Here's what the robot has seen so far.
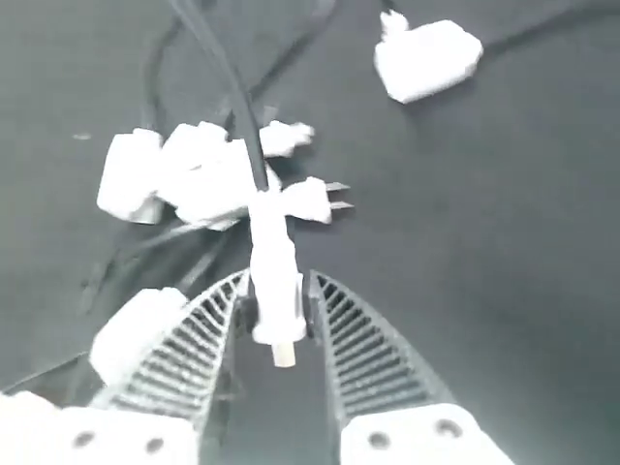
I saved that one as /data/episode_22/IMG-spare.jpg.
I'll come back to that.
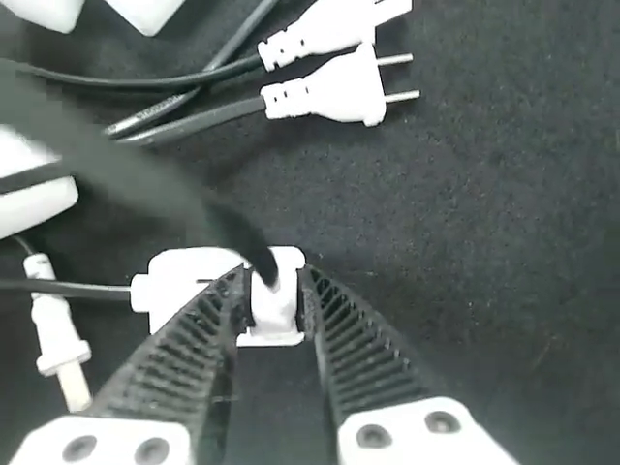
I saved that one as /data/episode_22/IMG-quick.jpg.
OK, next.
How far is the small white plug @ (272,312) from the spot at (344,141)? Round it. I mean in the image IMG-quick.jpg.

Estimated: 0.06 m.

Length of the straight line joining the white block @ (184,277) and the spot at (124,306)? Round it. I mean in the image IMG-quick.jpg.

About 0.03 m, straight-line.

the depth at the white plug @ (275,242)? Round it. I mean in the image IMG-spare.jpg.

I'd estimate 0.13 m.

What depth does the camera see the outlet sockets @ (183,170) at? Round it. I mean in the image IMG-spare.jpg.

About 0.26 m from the camera.

